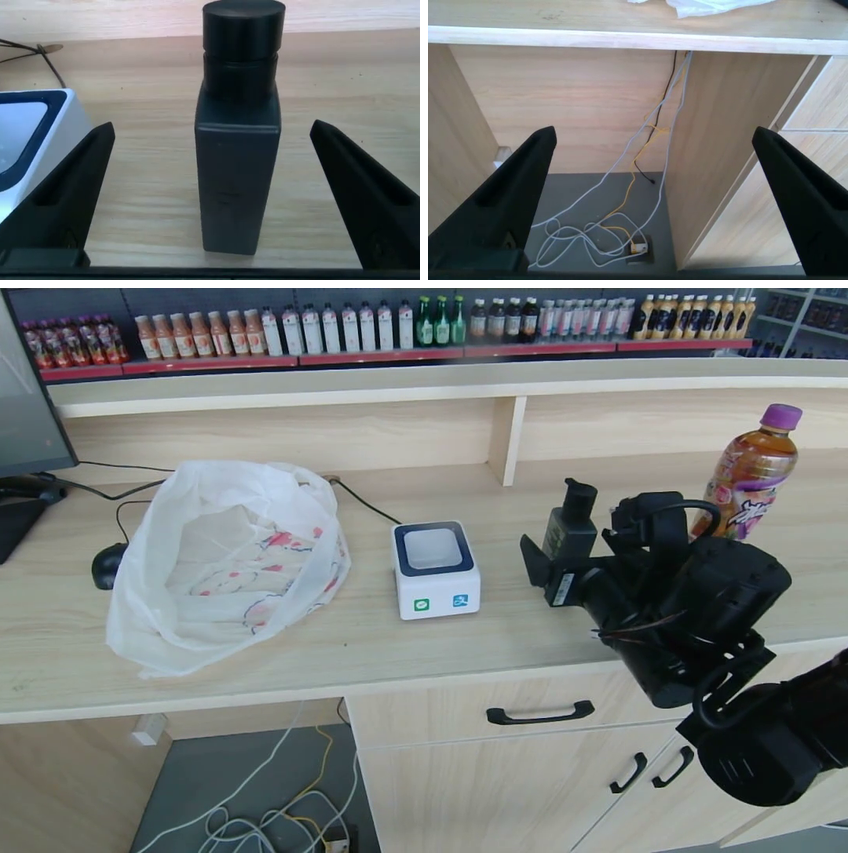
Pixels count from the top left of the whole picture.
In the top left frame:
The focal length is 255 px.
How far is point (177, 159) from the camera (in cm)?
23.5
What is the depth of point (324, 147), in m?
0.110
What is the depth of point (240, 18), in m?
0.079
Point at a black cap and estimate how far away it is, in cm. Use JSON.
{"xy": [242, 32], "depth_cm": 8.1}
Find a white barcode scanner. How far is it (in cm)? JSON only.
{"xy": [1, 152], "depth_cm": 16.2}
